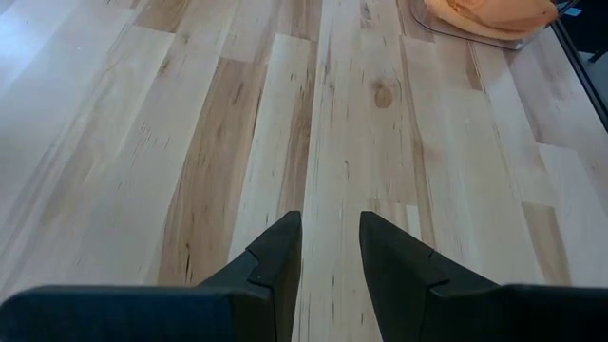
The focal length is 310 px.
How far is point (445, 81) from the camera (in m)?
0.32
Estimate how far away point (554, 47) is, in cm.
39.1
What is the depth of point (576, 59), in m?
0.39
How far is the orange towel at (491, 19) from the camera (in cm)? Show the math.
True size ≈ 12.0 cm
Edge pixels: (443, 19), (554, 19)
Size in the image = 554 − 443 = 111 px
Distance from the camera = focal length × true size / size in the image = 310 × 12.0 / 111 = 33.5 cm
